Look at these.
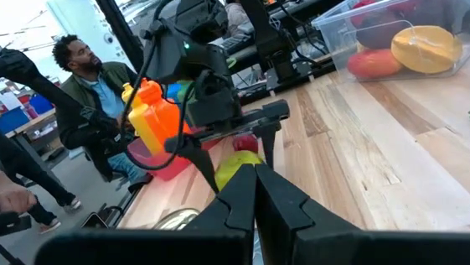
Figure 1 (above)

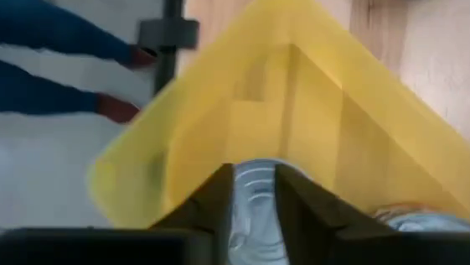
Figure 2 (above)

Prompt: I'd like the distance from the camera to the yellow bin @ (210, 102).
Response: 232 mm

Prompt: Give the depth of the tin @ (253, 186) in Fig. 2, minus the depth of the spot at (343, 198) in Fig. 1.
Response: -137 mm

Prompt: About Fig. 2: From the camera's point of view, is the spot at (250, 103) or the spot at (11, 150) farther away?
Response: the spot at (11, 150)

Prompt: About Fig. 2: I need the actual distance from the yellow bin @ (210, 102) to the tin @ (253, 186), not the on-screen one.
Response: 85 mm

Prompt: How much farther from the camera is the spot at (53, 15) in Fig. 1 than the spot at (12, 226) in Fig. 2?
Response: 2509 mm

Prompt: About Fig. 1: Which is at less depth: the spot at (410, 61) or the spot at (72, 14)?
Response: the spot at (410, 61)

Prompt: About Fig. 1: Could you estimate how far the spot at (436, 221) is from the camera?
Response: 251 mm

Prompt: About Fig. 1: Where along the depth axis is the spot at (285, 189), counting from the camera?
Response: 81 mm

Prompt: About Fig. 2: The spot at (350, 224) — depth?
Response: 62 mm

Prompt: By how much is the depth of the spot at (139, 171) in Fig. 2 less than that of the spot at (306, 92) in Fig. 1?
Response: 436 mm

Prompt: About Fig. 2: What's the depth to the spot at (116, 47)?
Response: 955 mm

